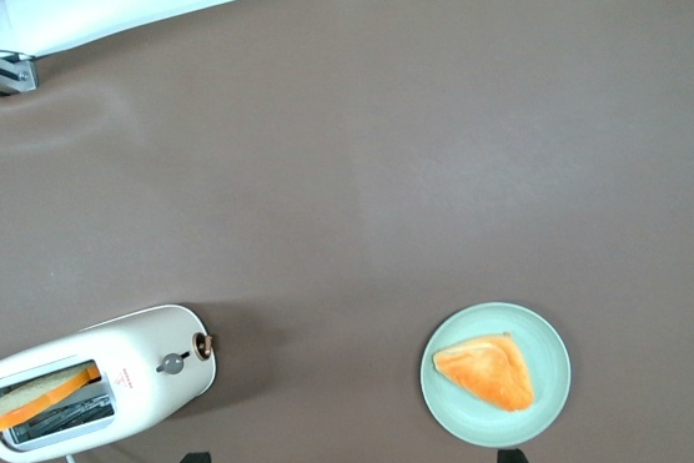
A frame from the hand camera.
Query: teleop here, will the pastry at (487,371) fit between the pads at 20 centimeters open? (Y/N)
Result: Y
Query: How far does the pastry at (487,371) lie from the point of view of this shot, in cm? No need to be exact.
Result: 62 centimeters
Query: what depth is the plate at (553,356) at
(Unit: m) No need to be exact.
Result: 0.65 meters
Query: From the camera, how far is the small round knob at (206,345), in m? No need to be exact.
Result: 0.65 meters
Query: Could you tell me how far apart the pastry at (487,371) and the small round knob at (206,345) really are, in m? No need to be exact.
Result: 0.37 meters
